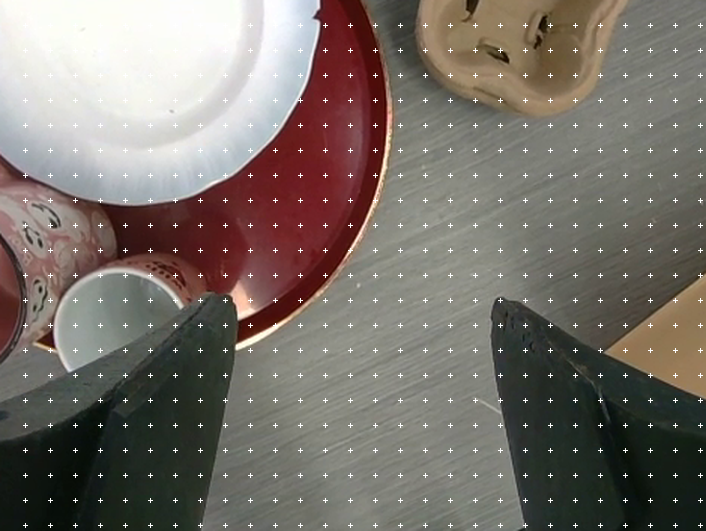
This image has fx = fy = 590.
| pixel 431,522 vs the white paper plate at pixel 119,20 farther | Pixel 431,522. |
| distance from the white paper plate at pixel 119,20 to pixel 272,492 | 321 mm. |
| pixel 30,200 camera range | 302 mm. |
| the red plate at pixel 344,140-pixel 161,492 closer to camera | Pixel 161,492. |
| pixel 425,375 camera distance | 407 mm. |
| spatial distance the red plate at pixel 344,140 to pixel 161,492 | 288 mm. |
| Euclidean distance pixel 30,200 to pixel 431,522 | 336 mm. |
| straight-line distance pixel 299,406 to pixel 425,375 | 89 mm. |
